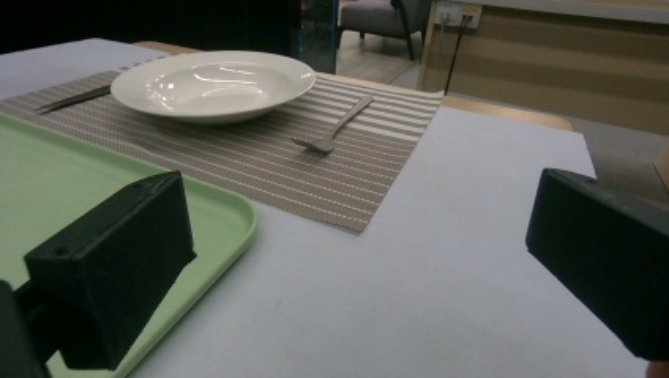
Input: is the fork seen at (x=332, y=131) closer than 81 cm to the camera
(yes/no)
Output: Yes.
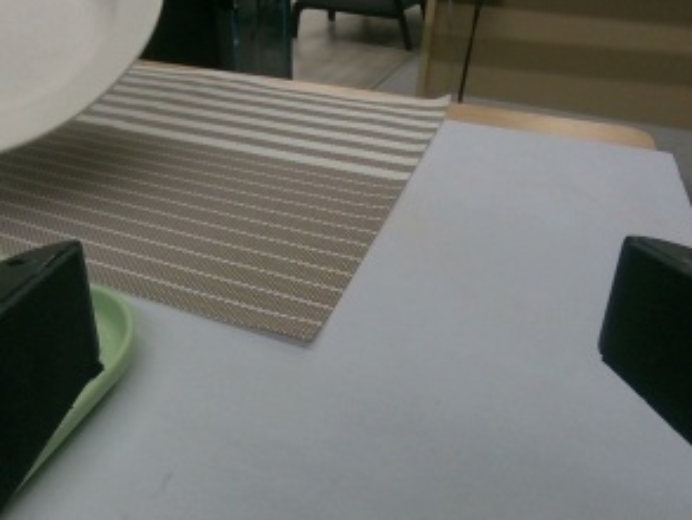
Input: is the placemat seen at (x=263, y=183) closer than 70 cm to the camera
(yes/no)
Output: Yes.
